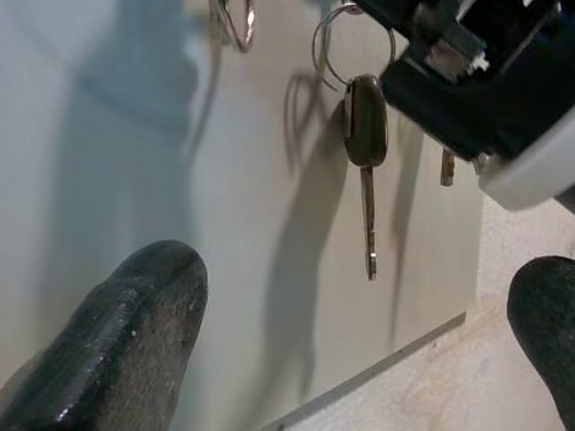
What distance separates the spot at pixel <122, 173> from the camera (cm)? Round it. approximately 14 centimeters
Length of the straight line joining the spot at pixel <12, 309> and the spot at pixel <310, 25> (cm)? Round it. approximately 13 centimeters
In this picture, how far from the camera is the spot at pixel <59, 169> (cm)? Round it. approximately 13 centimeters
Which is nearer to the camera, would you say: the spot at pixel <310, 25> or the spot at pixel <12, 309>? the spot at pixel <12, 309>
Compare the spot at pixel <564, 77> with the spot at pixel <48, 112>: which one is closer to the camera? the spot at pixel <564, 77>
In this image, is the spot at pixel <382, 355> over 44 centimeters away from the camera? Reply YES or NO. NO
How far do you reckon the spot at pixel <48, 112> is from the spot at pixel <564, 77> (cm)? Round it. approximately 12 centimeters
